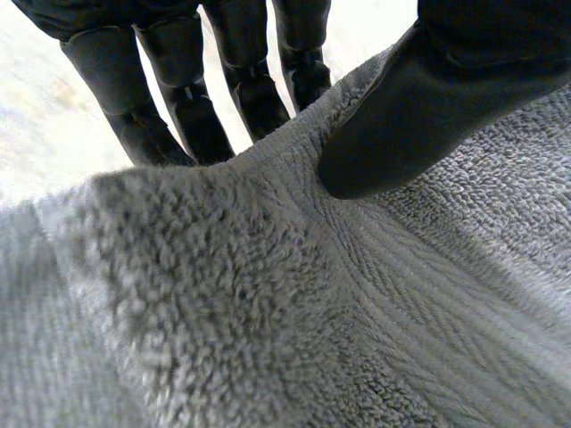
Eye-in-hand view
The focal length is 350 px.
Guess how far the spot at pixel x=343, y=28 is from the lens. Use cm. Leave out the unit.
65.4

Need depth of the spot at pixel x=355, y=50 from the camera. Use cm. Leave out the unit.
66.4

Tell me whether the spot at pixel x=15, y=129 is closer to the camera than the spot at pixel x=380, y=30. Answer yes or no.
Yes.

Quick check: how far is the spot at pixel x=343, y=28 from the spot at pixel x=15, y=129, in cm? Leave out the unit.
56.5

